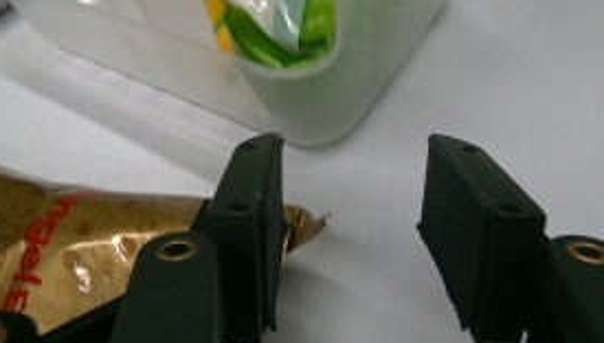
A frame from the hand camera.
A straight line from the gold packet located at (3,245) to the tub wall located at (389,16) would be 0.156 m long.
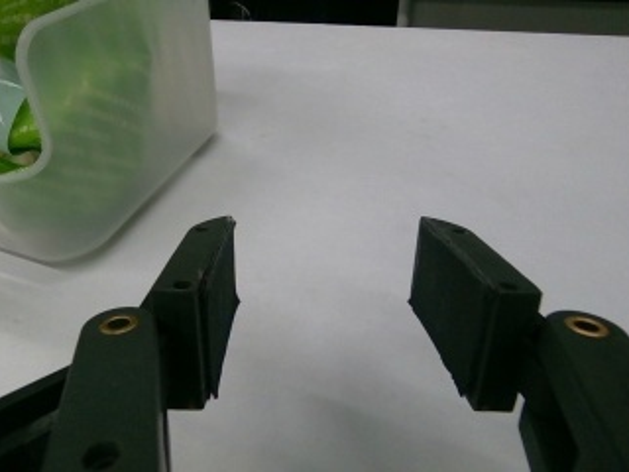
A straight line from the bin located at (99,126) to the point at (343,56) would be 0.231 m long.
